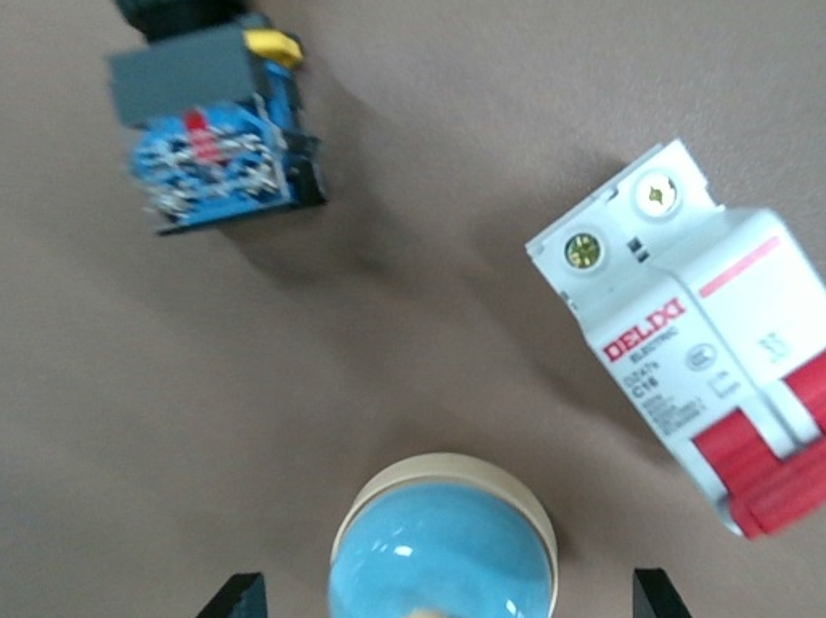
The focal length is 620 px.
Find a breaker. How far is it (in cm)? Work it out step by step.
Pixel: (696, 296)
Opposite edges: (632, 402), (816, 276)
Apparent size = √((816 - 632)² + (402 - 276)²) = 223 px
True size ≈ 3.4 cm
Distance from the camera = focal length × true size / apparent size = 620 × 3.4 / 223 = 9.5 cm
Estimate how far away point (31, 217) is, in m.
0.17
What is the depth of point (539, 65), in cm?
15.1
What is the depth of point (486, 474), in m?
0.17
